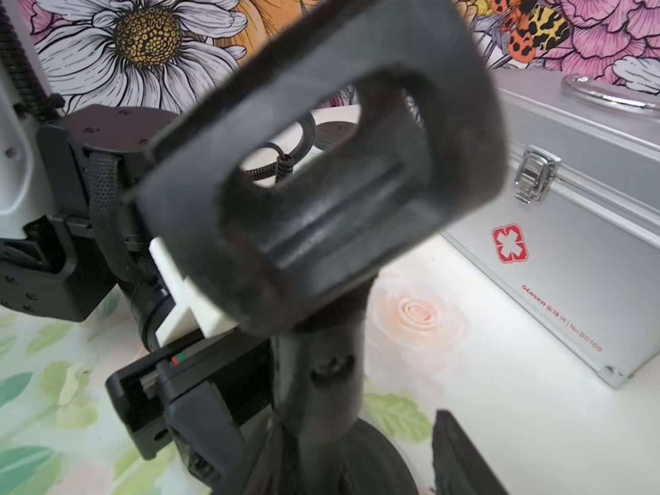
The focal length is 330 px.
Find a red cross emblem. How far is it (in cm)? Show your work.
Location: (509, 238)
Edge pixels: (504, 226), (515, 261)
Size in pixels = √((515 − 504)² + (261 − 226)²) = 37 px
Real size ≈ 3.3 cm
Distance = focal length × real size ÷ size in pixels = 330 × 3.3 ÷ 37 = 29.4 cm
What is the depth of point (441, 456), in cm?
8.3
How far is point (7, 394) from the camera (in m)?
0.214
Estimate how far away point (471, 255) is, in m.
0.353
